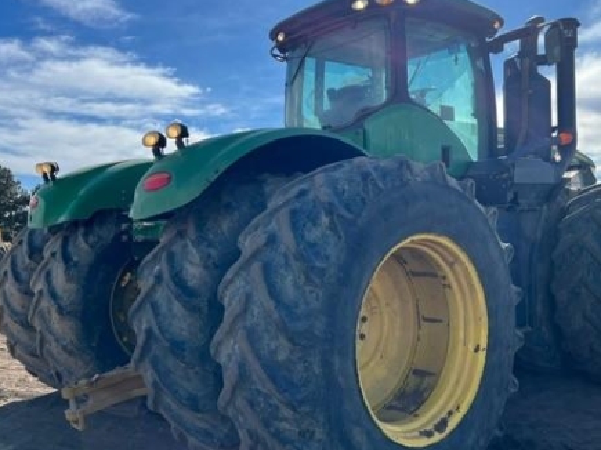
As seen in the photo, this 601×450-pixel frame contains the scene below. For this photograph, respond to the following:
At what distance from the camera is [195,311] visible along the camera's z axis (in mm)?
3011

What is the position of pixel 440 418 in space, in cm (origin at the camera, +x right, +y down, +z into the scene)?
(66, 91, 323)

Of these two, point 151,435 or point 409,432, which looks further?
point 151,435

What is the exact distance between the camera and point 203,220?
3.17 m

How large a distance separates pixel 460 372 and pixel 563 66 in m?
3.09

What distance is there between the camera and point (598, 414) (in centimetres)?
445

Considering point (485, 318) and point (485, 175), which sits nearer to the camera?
point (485, 318)

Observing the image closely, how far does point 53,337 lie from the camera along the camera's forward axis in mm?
4481

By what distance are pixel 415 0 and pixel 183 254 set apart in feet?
7.83

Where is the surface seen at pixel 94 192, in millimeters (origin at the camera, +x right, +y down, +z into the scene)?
(-1321, -209, 4557)

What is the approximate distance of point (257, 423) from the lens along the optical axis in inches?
101

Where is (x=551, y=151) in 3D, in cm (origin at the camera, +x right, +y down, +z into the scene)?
(206, -60, 556)

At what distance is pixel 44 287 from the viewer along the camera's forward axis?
14.7ft

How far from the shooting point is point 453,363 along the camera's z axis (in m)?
3.39

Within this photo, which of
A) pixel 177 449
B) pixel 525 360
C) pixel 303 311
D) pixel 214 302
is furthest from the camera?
pixel 525 360

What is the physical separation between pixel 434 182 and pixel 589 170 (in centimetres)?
422

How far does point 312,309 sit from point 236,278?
1.04 feet

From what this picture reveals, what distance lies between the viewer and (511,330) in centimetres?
348

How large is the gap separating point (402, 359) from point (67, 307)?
219 centimetres

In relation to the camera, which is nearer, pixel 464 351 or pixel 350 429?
pixel 350 429

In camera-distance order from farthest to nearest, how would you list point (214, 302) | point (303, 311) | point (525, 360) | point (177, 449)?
point (525, 360)
point (177, 449)
point (214, 302)
point (303, 311)

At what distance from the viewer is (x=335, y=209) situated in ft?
9.08

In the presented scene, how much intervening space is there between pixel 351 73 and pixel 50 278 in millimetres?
2389
